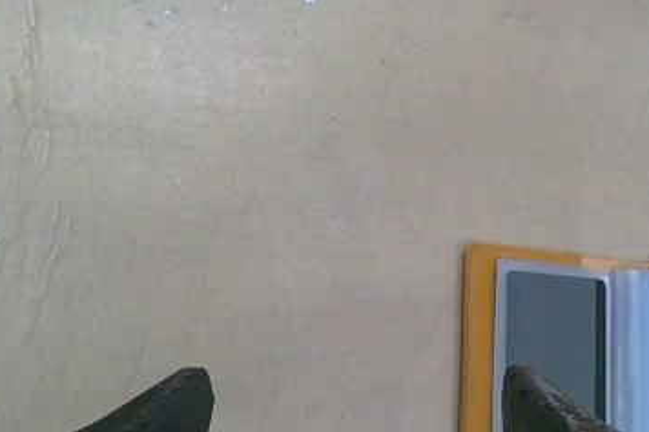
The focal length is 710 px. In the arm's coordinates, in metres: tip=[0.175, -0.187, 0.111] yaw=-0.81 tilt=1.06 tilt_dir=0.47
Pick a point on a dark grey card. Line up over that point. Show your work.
Dark grey card: pixel (553, 341)
Going straight down, the gripper lands at: (230, 381)
Offset right in the image ≈ 0.129 m
Offset up in the image ≈ 0.015 m
Image right, in the arm's axes = (cos(yaw), sin(yaw)) = (cos(-0.81), sin(-0.81)) = (0.689, -0.724)
Image up, in the arm's axes = (-sin(yaw), cos(yaw)) = (0.724, 0.689)
Move = offset right × image right + offset up × image up = 0.129 × (0.689, -0.724) + 0.015 × (0.724, 0.689) = (0.100, -0.083) m
Goal = tip + move = (0.175, -0.187) + (0.100, -0.083) = (0.275, -0.270) m
Length of the move = √(0.100² + (-0.083)²) = 0.130 m
Lined up to begin with (within 0.02 m)? 0.130 ≥ 0.02, so no
